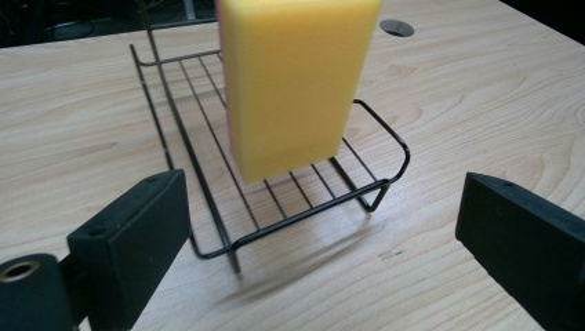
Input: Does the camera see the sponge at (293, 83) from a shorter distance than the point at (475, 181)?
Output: Nope
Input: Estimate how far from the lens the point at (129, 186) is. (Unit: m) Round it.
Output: Roughly 0.22 meters
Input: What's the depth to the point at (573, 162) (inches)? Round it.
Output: Roughly 11 inches
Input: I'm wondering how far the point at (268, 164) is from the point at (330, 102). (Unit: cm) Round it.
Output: Roughly 5 centimeters
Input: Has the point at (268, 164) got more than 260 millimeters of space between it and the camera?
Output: Nope
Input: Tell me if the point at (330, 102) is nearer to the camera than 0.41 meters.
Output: Yep
